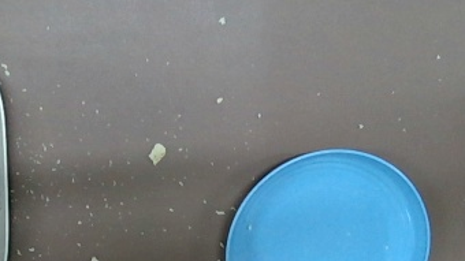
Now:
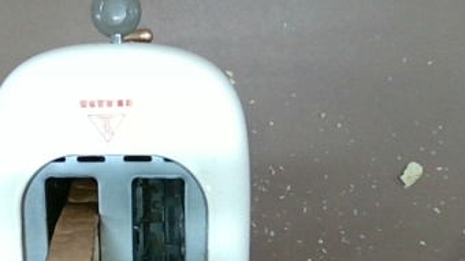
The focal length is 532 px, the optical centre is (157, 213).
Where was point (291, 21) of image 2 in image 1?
[54, 24]
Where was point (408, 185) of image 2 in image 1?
[155, 162]
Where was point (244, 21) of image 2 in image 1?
[14, 23]
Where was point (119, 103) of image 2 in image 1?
out of view
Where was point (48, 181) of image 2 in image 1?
out of view
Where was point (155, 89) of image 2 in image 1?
out of view
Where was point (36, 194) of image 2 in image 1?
out of view
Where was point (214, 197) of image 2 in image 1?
out of view
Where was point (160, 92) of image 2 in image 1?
out of view
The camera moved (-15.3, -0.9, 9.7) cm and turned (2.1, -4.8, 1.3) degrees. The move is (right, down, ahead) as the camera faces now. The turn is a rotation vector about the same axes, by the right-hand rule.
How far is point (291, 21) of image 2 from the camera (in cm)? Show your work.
Same point in image 1: (54, 24)
Lens distortion: small
Corrected for the turn = (54, 24) rotated by (-2.1, 4.8, -1.3) degrees = (97, 50)
Parallax in x = 97 - 291 = -194 px
Pixels from centre = 97 - 157 = -60 px
Depth = (focal length * move right - pixels from centre * move ahead) / parallax = (532 * (-15.3) - (-60) * 9.7) / (-194) = (-8139.6 - (-582)) / (-194) = -7557.6 / (-194) = 39.0 cm
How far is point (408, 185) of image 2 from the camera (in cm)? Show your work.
Same point in image 1: (155, 162)
Lens distortion: small
Corrected for the turn = (155, 162) rotated by (-2.1, 4.8, -1.3) degrees = (199, 181)
Parallax in x = 199 - 408 = -209 px
Pixels from centre = 199 - 157 = 42 px
Depth = (focal length * move right - pixels from centre * move ahead) / parallax = (532 * (-15.3) - 42 * 9.7) / (-209) = (-8139.6 - 407.4) / (-209) = -8547 / (-209) = 40.9 cm
